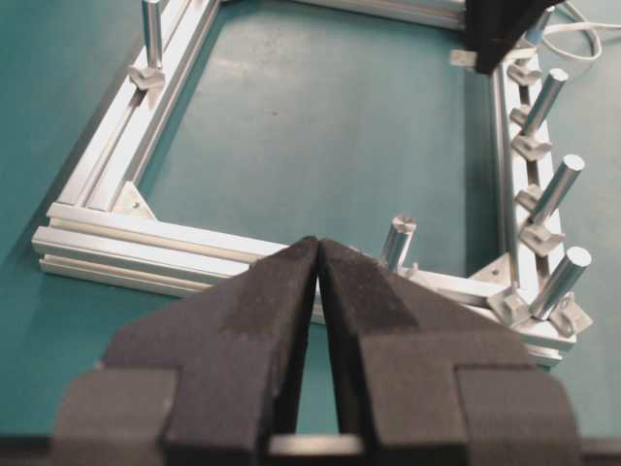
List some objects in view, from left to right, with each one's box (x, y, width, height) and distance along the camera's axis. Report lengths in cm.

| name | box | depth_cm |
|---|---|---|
| aluminum profile frame | [32, 0, 544, 366] | 35.7 |
| silver metal rod | [142, 0, 21, 69] | 43.8 |
| silver metal rod | [379, 215, 37, 57] | 30.9 |
| silver metal clip | [487, 286, 45, 40] | 34.3 |
| silver metal rod | [489, 67, 31, 218] | 40.3 |
| silver metal rod | [523, 68, 46, 68] | 40.1 |
| silver metal rod | [525, 6, 30, 41] | 47.4 |
| silver metal rod | [530, 247, 62, 73] | 30.6 |
| silver metal rod | [531, 154, 54, 70] | 34.9 |
| white cable | [542, 0, 79, 62] | 61.7 |
| silver metal clip | [548, 292, 45, 46] | 34.1 |

